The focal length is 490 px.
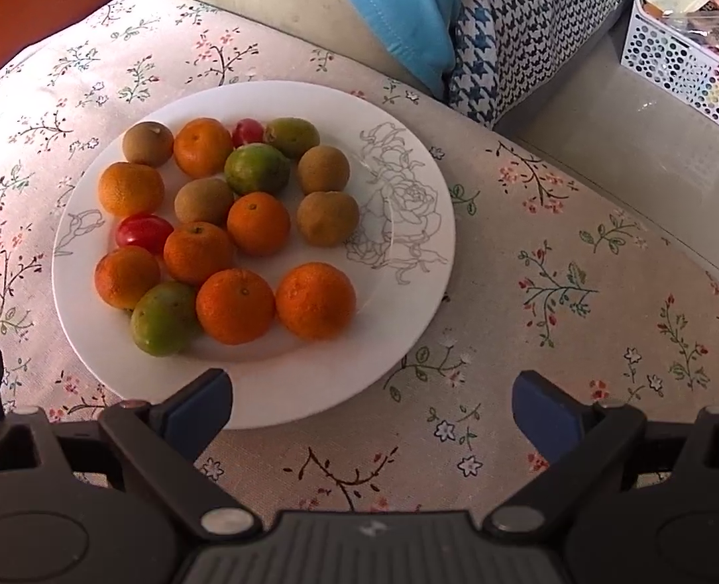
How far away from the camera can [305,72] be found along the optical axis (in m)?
0.297

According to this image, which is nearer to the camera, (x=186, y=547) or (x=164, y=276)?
(x=186, y=547)

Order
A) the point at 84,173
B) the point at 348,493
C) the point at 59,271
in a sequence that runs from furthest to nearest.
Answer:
the point at 84,173
the point at 59,271
the point at 348,493

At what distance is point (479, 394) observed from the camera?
210 millimetres

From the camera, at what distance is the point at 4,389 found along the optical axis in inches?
7.73

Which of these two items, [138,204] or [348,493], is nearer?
[348,493]

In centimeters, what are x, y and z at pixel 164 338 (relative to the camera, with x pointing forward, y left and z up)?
(19.1, 8.0, -2.0)

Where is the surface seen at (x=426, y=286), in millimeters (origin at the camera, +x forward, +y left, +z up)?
(217, -30, 2)

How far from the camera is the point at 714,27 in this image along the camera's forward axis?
702 mm

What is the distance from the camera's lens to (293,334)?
20.1 centimetres

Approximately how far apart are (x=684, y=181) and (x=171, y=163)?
894 mm

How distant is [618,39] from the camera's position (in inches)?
37.99

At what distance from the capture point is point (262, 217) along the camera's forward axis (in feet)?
0.711

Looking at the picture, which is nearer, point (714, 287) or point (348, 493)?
point (348, 493)

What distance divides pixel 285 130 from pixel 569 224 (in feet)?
0.530

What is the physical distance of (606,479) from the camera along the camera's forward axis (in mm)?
67

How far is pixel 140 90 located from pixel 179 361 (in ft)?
0.681

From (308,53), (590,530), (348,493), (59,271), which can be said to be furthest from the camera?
(308,53)

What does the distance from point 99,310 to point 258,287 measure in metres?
0.082

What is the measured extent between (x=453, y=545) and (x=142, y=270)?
0.615ft

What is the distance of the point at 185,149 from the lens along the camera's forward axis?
0.780ft

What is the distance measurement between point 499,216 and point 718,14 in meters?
0.949

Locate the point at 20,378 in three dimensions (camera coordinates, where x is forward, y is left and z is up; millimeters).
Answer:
(201, 168, -46)
